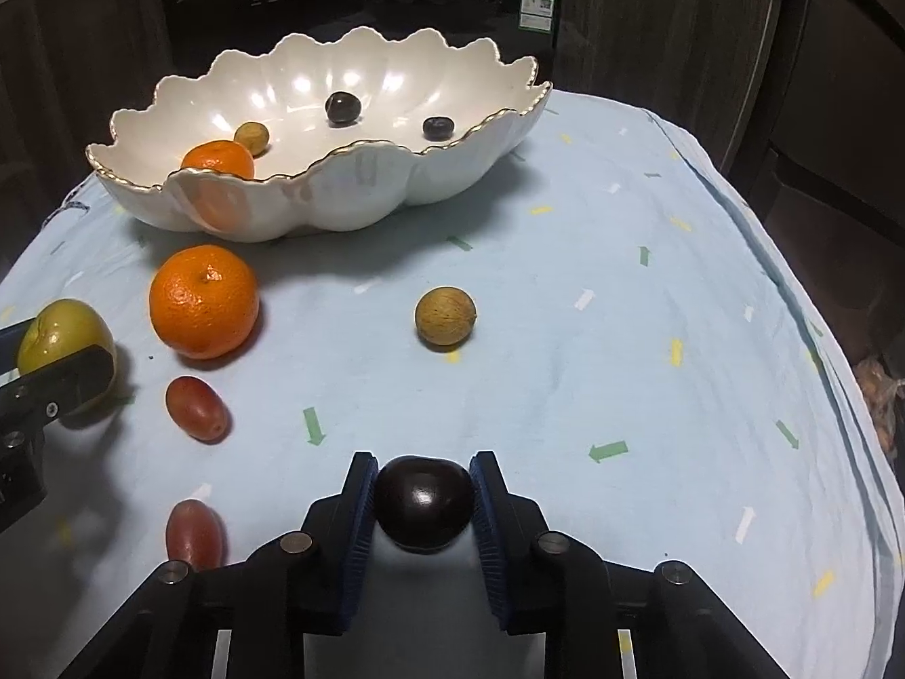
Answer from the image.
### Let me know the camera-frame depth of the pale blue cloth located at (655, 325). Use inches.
6.4

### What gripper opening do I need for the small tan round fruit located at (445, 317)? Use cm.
2.3

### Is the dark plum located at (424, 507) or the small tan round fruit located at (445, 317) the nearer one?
dark plum

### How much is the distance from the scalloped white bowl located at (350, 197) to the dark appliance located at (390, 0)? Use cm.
47.9

